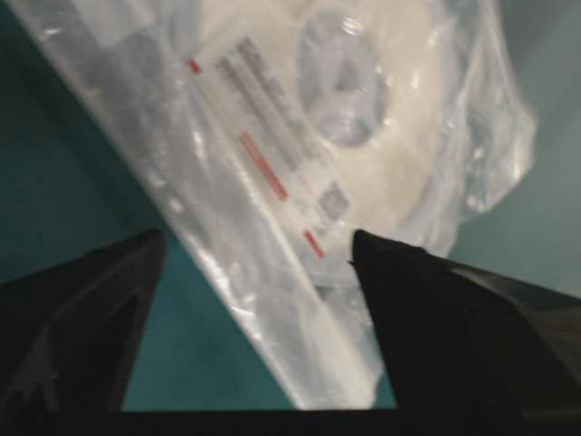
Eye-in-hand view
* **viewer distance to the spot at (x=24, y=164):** 16.2 centimeters.
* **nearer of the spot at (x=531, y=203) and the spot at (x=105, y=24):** The spot at (x=105, y=24).
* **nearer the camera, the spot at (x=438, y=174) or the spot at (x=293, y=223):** The spot at (x=293, y=223).
